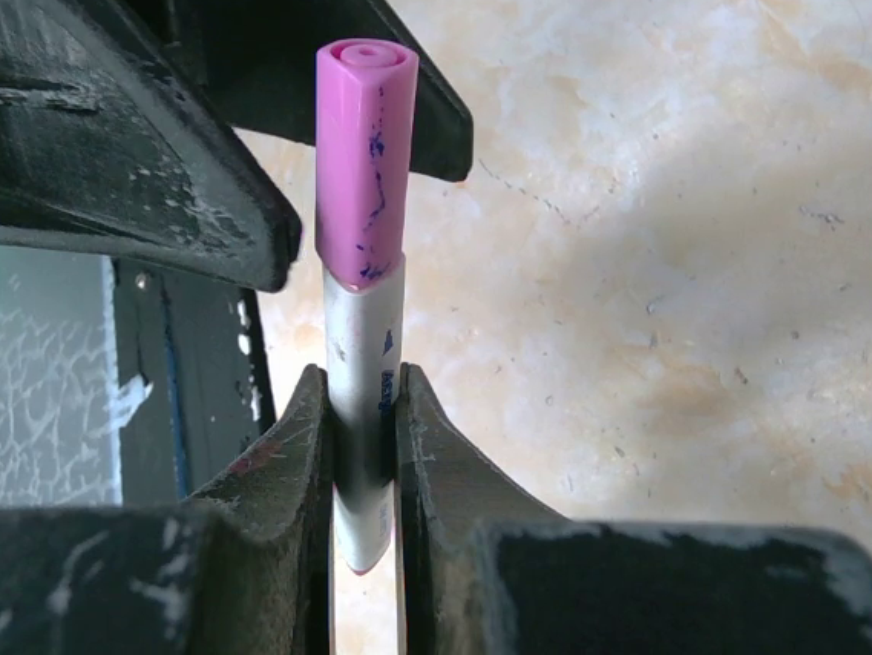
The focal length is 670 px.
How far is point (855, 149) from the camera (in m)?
0.18
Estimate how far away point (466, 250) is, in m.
0.26
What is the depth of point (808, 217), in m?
0.18
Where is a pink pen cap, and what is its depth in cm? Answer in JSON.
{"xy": [365, 65], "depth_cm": 7.6}
